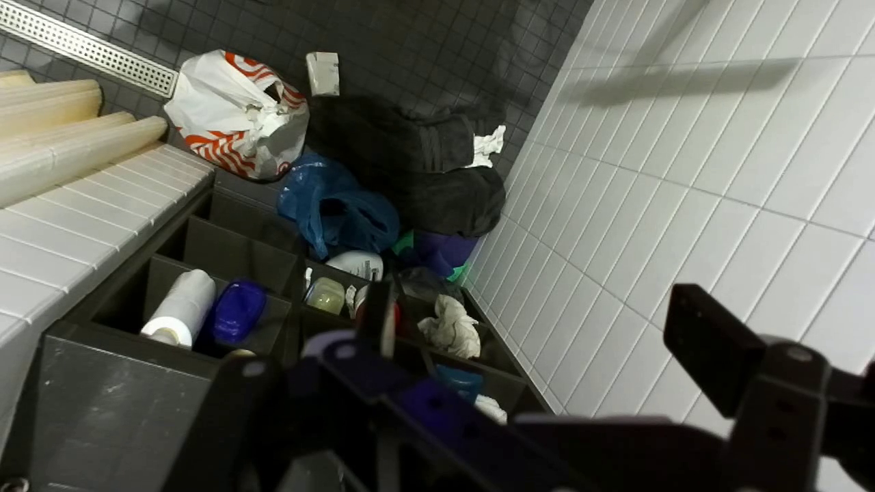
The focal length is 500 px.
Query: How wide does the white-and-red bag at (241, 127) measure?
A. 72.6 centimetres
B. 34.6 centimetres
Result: B. 34.6 centimetres
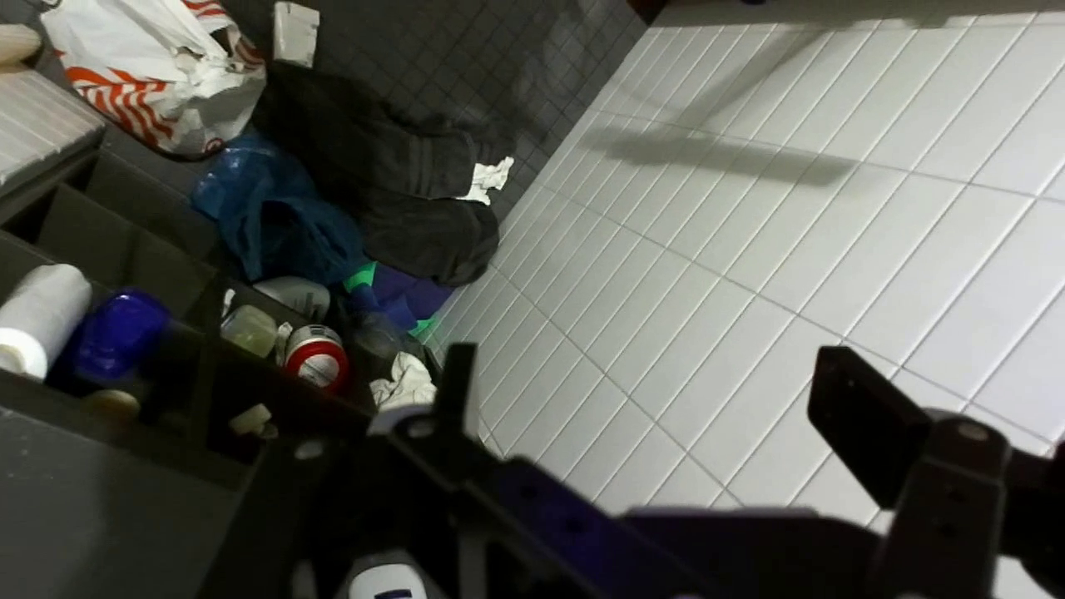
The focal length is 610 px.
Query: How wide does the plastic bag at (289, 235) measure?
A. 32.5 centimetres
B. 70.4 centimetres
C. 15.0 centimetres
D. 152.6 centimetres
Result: A. 32.5 centimetres
